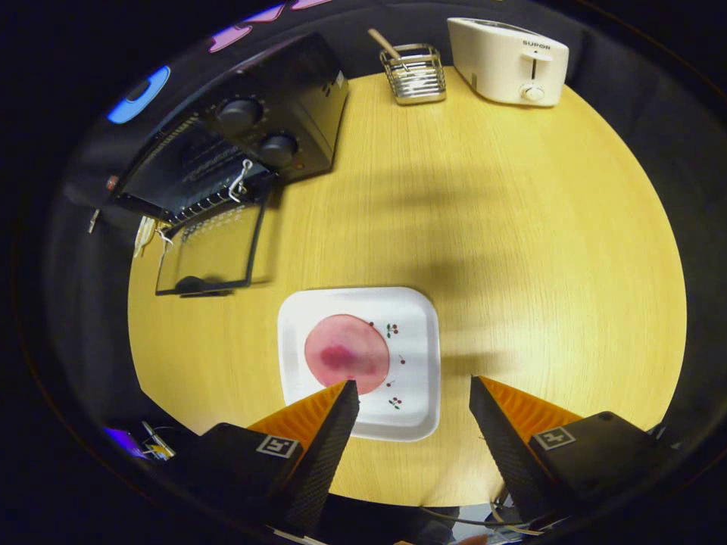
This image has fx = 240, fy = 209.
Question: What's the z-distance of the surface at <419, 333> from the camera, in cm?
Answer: 21.5 cm, roughly.

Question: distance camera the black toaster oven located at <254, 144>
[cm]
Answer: Roughly 21.7 cm from the viewpoint.

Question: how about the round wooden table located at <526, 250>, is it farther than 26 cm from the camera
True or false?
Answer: False

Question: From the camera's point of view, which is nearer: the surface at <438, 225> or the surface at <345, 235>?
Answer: That's the surface at <438, 225>.

